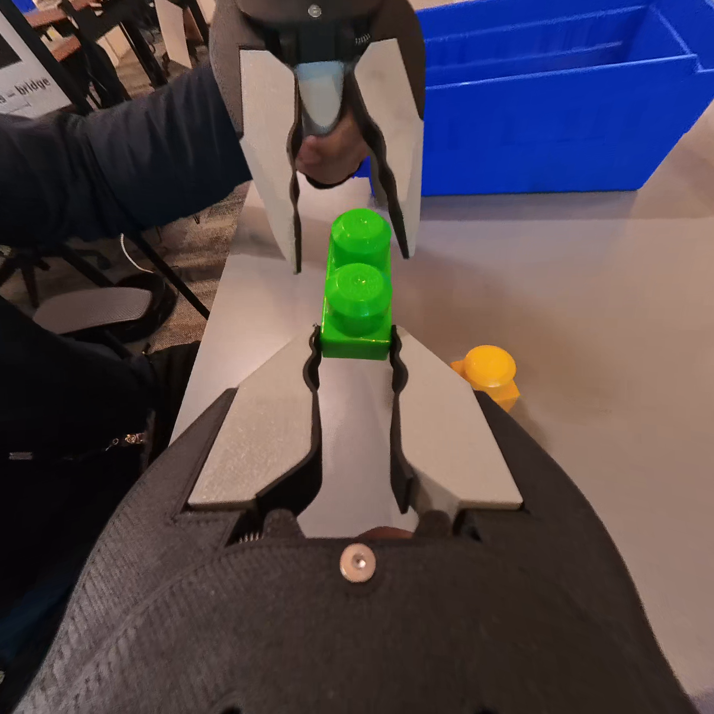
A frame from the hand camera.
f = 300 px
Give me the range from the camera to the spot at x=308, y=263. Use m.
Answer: 0.316 m.
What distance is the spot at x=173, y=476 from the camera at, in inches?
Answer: 2.6 in.
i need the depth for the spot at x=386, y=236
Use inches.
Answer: 5.2 in.
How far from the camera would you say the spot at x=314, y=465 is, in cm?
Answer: 7.2 cm.
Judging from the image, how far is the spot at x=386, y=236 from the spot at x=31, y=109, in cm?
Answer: 84.4 cm.
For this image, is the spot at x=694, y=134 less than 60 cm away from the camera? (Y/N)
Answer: Y.
